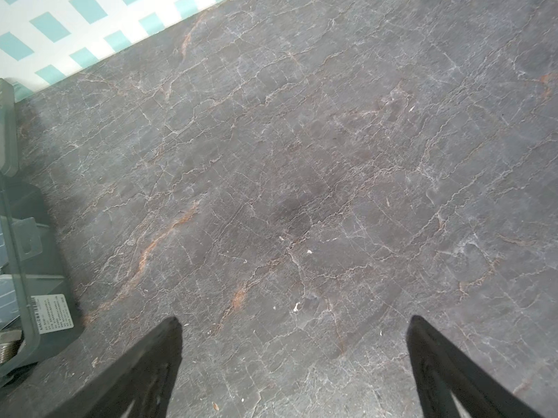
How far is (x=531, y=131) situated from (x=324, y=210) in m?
0.206

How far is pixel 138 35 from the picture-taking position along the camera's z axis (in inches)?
15.00

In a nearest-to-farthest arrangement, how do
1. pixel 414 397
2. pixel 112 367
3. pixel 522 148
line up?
pixel 112 367 < pixel 414 397 < pixel 522 148

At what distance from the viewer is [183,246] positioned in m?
0.252

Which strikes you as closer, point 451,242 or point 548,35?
point 451,242

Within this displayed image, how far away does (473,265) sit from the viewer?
18.7 cm

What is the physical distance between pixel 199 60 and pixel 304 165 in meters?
0.209

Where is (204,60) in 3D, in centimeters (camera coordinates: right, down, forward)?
(-9.8, -18.6, 31.3)

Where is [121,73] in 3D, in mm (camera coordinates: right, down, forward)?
(-223, -181, 342)

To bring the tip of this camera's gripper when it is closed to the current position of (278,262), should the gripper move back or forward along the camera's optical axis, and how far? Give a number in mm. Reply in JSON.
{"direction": "forward", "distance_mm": 130}

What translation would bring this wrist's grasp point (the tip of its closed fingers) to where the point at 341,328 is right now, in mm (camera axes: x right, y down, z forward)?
(49, 48, 103)

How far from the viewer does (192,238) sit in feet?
0.827

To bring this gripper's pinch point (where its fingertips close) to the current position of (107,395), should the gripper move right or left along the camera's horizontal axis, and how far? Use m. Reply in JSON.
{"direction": "left", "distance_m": 0.048}

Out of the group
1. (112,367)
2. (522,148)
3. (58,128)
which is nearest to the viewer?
(112,367)

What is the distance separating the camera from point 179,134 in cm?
29.1

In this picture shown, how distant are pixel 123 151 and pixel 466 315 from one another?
1.290 feet

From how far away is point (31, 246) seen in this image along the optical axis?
0.241 m

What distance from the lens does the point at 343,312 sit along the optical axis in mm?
202

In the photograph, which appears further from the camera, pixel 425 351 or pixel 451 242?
pixel 451 242

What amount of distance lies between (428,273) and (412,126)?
136 mm

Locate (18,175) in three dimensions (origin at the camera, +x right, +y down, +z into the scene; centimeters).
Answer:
(-34.4, -4.3, 33.2)

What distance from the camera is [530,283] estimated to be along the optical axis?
0.576 ft

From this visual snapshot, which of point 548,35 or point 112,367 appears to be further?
point 548,35

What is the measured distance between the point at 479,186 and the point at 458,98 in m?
0.091

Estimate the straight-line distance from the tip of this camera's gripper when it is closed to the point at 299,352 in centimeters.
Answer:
12.7

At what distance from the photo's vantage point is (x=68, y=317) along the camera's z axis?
0.243 meters

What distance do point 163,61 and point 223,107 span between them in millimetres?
127
